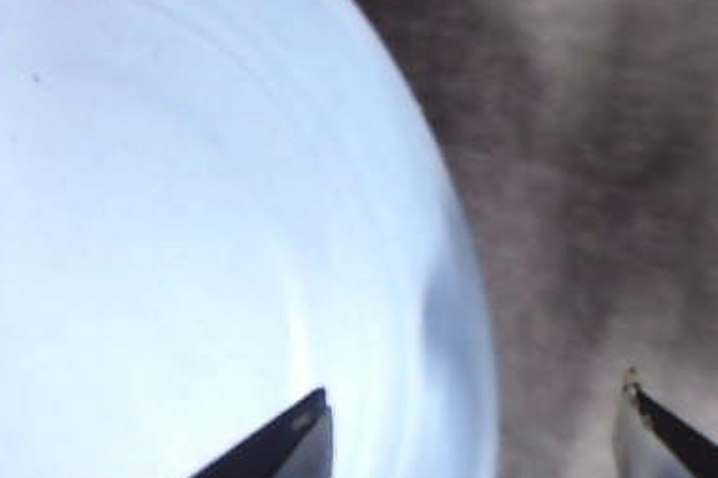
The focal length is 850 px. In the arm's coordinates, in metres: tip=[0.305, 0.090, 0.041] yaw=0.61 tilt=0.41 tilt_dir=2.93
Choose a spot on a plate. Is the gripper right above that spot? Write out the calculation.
Plate: at (160, 209)
Going straight down, the gripper lands at: (504, 426)
Error right in the picture: about -0.072 m
Error up in the picture: about 0.032 m
Picture right, in the arm's axes = (cos(yaw), sin(yaw)) = (cos(0.61), sin(0.61)) = (0.820, 0.573)
Picture up, in the arm's axes = (-sin(yaw), cos(yaw)) = (-0.573, 0.820)
Move = error right * picture right + error up * picture up = -0.072 * (0.820, 0.573) + 0.032 * (-0.573, 0.820) = (-0.077, -0.015) m
New position = tip + move = (0.305, 0.090) + (-0.077, -0.015) = (0.228, 0.075) m
Length of the move = sqrt((-0.077)^2 + (-0.015)^2) = 0.078 m
Lined up (within 0.02 m)? 0.078 >= 0.02, so no
